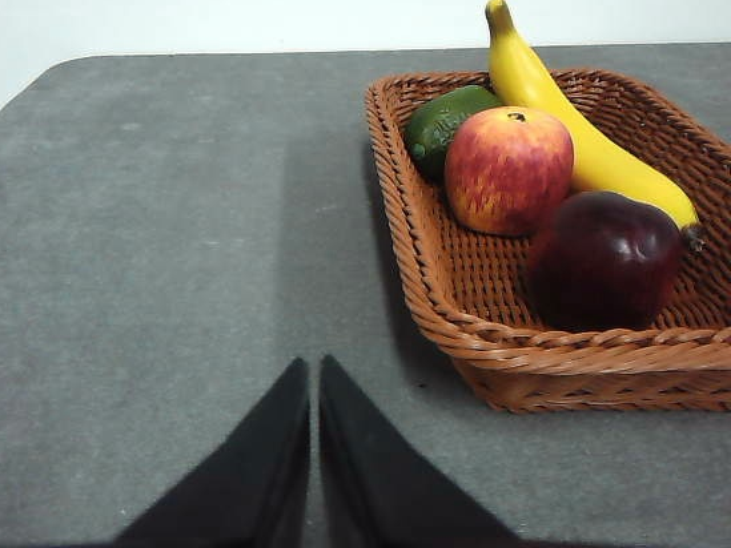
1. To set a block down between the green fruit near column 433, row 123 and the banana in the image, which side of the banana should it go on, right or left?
Left
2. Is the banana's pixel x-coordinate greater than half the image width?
Yes
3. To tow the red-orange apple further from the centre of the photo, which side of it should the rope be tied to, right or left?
Right
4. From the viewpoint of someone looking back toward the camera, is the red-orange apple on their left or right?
Left
